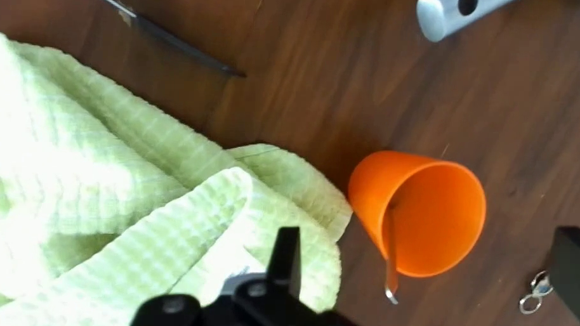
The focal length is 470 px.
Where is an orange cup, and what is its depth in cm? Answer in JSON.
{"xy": [428, 188], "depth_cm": 33.4}
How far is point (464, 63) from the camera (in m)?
0.358
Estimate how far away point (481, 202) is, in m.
0.294
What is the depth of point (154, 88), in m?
0.288
